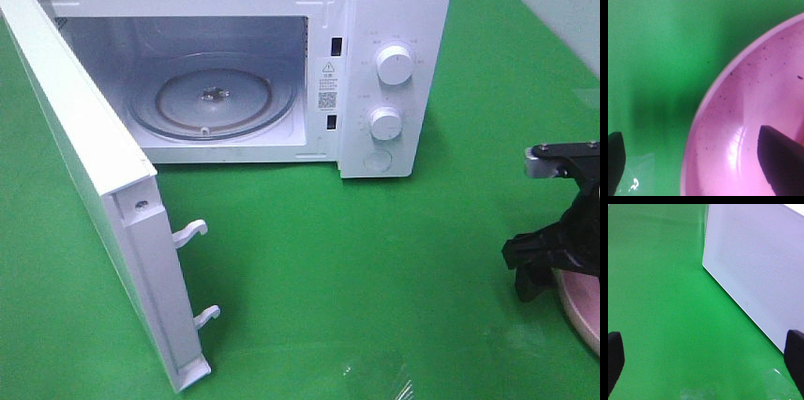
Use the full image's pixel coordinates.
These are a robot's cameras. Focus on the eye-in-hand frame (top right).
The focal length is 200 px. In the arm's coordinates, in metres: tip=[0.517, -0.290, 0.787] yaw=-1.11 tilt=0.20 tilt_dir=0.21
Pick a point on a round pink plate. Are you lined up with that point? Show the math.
Round pink plate: pixel (760, 94)
Spot straight below the gripper: (684, 129)
Gap right in the picture: about 0.051 m
Gap up in the picture: about 0.026 m
Picture right, in the arm's axes = (cos(yaw), sin(yaw)) = (cos(-1.11), sin(-1.11)) = (0.445, -0.896)
Picture up, in the arm's axes = (-sin(yaw), cos(yaw)) = (0.896, 0.445)
Move = gap right * picture right + gap up * picture up = 0.051 * (0.445, -0.896) + 0.026 * (0.896, 0.445) = (0.046, -0.034) m
Goal = tip + move = (0.517, -0.290) + (0.046, -0.034) = (0.563, -0.324) m
Distance to move = sqrt(0.046^2 + (-0.034)^2) = 0.057 m
Lined up (within 0.02 m)? 0.057 >= 0.02, so no
